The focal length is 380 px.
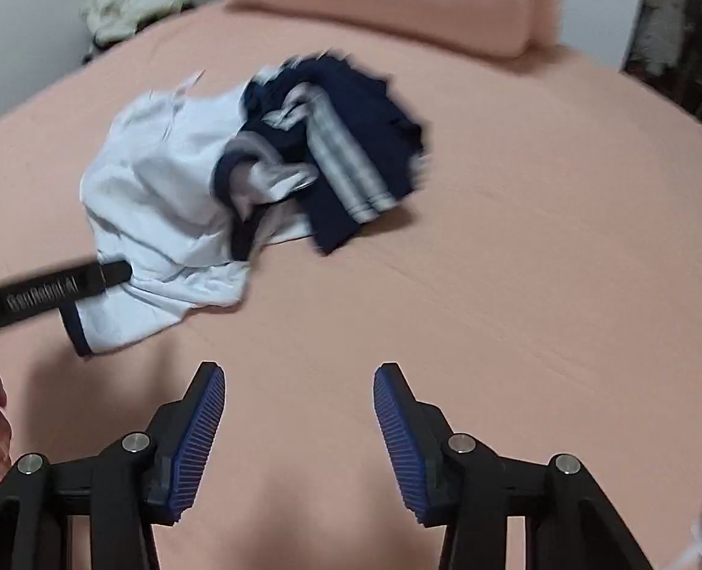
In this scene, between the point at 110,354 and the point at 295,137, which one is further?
the point at 295,137

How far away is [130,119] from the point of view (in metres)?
0.42

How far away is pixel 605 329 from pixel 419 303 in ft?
0.61

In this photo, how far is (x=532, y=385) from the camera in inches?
10.11

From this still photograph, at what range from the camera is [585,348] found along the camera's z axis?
0.28 meters

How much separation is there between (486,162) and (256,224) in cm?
27.6

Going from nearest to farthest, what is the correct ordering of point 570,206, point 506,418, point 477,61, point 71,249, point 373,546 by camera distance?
point 373,546 → point 506,418 → point 71,249 → point 570,206 → point 477,61

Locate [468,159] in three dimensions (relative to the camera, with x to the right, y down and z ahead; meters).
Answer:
(0.140, -0.143, 0.405)

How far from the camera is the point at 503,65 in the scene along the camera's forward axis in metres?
0.61

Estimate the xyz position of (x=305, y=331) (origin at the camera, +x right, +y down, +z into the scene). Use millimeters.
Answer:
(-33, 34, 274)

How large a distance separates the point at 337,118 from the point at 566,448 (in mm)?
329

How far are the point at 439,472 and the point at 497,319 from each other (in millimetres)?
232

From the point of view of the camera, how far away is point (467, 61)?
0.59 m

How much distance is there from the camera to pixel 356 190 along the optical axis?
0.31 m

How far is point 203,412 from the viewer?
9.4cm

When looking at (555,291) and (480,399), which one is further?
(555,291)

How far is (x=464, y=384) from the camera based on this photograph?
256mm

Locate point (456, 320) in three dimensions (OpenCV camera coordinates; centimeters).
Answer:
(8.2, 2.7, 28.4)

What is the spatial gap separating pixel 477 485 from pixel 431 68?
25.47 inches

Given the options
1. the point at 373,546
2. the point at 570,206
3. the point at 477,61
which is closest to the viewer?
the point at 373,546

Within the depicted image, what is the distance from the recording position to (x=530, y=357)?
0.27 meters

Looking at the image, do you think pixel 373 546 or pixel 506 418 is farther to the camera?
pixel 506 418

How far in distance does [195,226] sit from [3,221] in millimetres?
314
